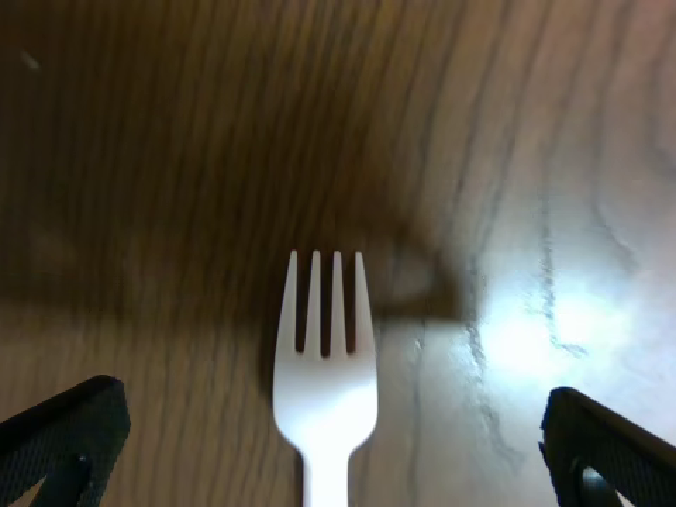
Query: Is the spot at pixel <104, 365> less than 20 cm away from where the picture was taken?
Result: yes
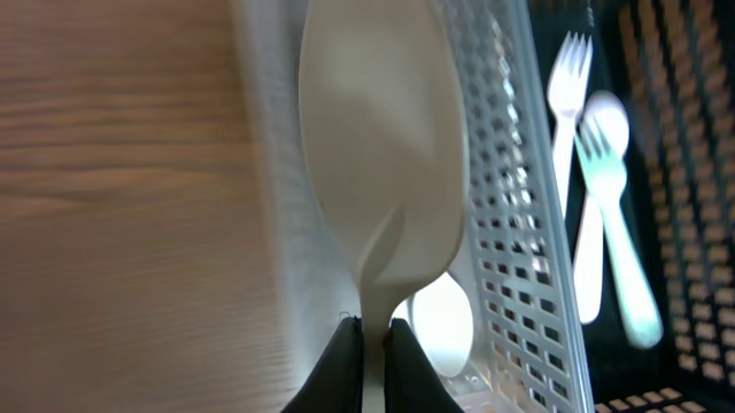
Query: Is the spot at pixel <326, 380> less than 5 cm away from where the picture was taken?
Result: no
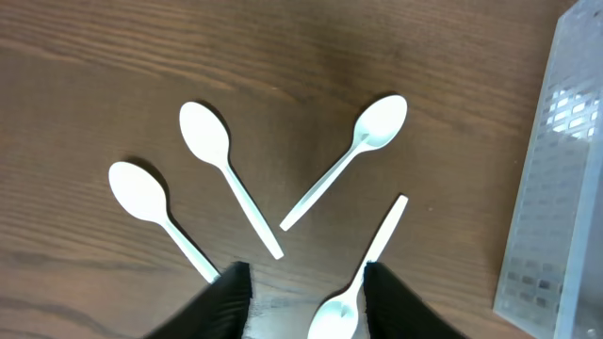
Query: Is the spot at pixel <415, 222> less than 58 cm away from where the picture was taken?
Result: yes
